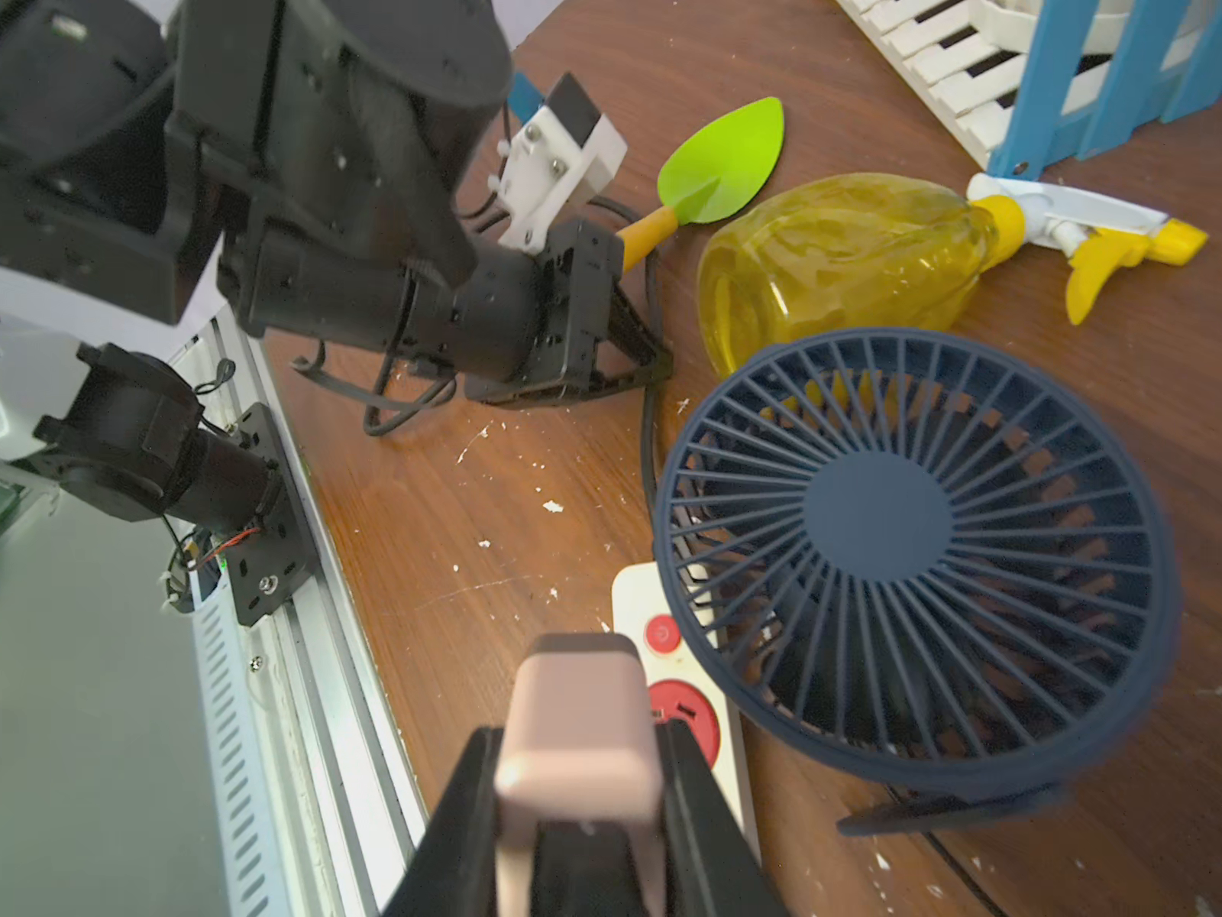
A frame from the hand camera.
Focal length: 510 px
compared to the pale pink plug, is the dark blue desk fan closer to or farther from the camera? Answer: Farther
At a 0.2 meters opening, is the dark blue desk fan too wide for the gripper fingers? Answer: No
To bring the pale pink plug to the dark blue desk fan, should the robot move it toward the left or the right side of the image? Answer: Right
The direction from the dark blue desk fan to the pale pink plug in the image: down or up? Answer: Down
